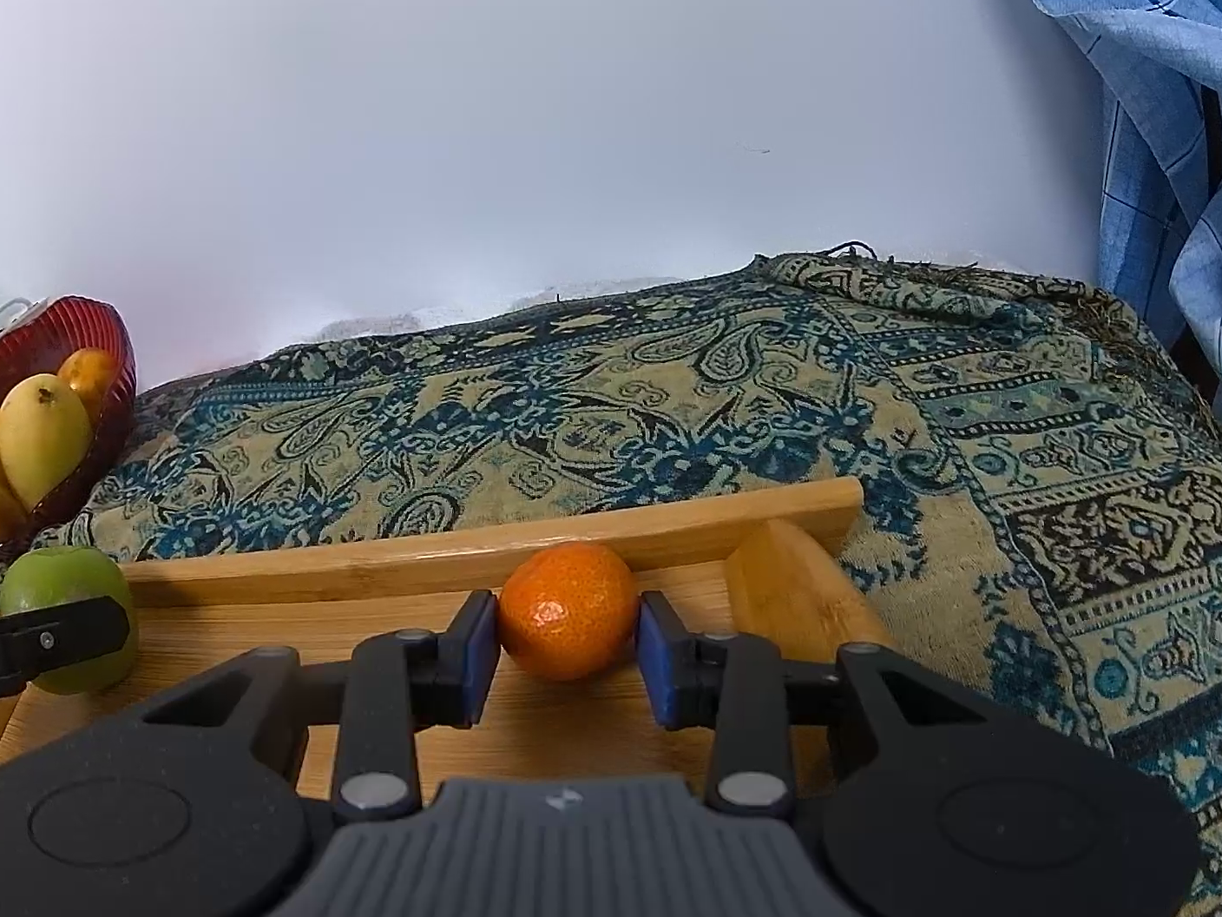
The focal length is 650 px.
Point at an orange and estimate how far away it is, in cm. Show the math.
Location: (566, 623)
Endpoints: (569, 543), (569, 682)
Apparent size = 682 - 543 = 139 px
Physical size: about 3.1 cm
Depth = focal length * physical size / apparent size = 650 * 3.1 / 139 = 14.5 cm
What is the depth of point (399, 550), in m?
0.201
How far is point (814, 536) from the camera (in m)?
0.179
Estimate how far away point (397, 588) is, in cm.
20.5
